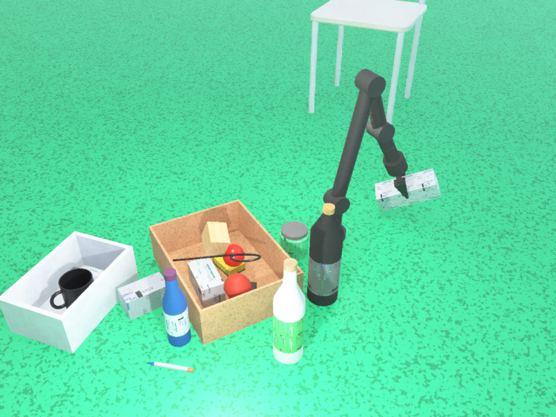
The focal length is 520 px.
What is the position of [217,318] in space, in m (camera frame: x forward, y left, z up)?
(1.314, 0.153, -0.279)

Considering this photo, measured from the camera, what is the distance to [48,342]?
1328mm

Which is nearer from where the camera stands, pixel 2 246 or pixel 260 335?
pixel 260 335

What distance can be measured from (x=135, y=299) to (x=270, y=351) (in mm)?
384

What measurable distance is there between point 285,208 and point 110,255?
0.63 metres

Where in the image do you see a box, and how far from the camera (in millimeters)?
(415, 190), 1704 millimeters

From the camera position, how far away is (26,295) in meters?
1.38

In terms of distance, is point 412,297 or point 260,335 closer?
point 260,335

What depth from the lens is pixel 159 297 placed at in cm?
142.5

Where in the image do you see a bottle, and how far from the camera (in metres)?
(288, 317), 1.196 metres

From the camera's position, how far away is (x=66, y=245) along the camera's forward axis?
58.72 inches

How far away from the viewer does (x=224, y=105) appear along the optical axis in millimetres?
2573

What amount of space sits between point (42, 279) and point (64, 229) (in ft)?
1.12

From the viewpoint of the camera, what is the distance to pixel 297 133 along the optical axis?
7.644 feet

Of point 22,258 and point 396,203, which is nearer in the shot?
point 22,258

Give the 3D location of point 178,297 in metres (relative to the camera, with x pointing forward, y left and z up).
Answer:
(1.252, 0.241, -0.214)

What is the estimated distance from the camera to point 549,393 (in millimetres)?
1229

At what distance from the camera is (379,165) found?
6.895 ft

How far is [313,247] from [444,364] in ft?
1.44
